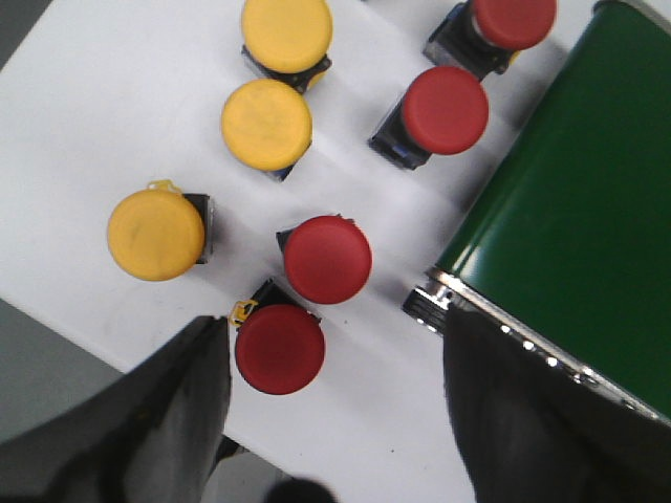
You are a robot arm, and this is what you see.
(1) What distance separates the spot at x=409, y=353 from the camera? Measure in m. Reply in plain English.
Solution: The distance between the lens and the spot at x=409, y=353 is 0.307 metres.
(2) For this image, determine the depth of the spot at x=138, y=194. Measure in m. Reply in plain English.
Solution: The scene depth at the spot at x=138, y=194 is 0.215 metres.
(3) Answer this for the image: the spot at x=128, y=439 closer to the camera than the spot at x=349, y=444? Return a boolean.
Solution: true
